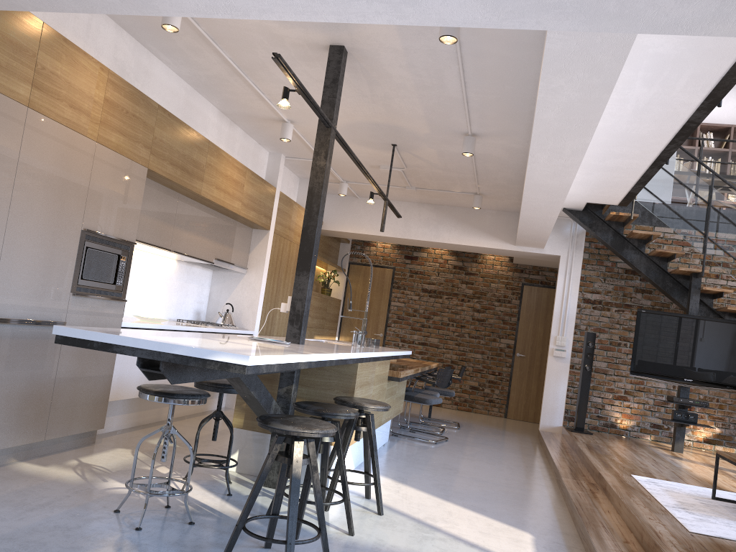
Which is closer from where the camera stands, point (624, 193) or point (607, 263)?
point (624, 193)

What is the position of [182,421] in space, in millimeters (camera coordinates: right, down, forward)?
(-1685, 1231, 5780)

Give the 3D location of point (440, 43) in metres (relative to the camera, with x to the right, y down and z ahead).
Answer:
(0.45, -1.49, 3.93)

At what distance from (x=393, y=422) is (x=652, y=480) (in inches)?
129

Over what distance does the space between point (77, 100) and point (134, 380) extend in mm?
2122

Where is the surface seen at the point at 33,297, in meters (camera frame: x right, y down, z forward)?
(-1.92, 0.07, 3.66)

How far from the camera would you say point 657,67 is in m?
3.84

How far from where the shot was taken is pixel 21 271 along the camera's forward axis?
354 centimetres

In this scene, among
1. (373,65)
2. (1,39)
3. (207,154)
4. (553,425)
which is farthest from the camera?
(553,425)

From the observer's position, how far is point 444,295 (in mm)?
10269

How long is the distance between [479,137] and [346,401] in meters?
2.93

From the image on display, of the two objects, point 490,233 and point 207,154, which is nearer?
point 207,154

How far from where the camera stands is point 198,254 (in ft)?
19.5

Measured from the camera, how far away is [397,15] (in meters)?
2.41

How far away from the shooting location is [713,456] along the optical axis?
7113mm

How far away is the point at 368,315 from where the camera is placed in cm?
1048

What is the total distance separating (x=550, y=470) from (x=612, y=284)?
3.09m

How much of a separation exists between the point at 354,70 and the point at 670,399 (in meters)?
4.99

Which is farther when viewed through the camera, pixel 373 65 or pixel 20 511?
pixel 373 65

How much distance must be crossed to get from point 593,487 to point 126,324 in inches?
147

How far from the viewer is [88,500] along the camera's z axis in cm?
325

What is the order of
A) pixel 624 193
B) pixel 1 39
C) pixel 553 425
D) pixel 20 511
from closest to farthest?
pixel 20 511 → pixel 1 39 → pixel 624 193 → pixel 553 425

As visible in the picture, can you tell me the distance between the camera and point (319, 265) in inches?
391
